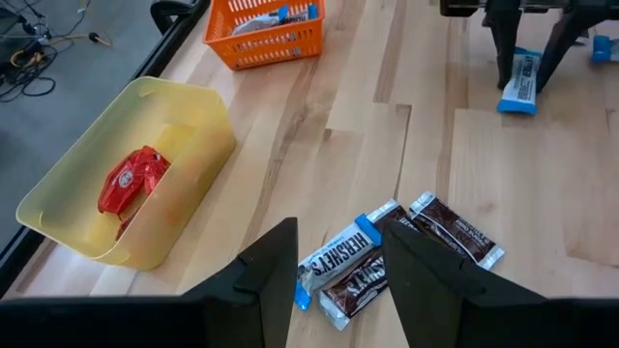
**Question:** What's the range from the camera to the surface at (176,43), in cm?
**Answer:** ~47.9 cm

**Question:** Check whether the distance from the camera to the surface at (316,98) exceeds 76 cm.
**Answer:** no

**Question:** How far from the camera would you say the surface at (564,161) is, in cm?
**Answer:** ~27.4 cm

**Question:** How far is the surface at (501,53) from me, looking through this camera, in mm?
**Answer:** ~308 mm

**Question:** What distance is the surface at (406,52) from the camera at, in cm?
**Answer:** ~38.4 cm

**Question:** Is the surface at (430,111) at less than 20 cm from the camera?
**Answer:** no

